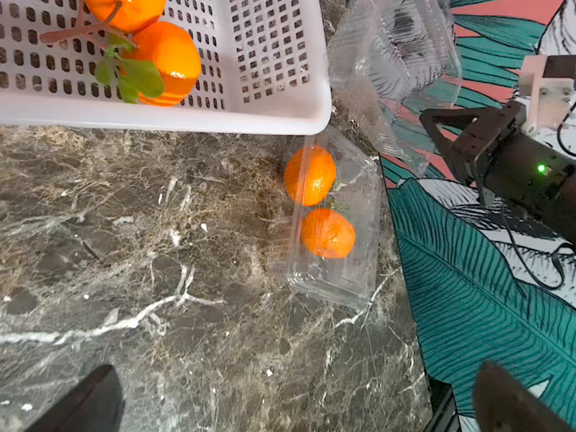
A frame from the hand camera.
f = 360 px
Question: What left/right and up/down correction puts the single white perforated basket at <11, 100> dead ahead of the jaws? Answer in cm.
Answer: Left by 12 centimetres, up by 4 centimetres.

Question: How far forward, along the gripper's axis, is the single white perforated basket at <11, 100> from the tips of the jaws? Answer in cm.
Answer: Approx. 9 centimetres.

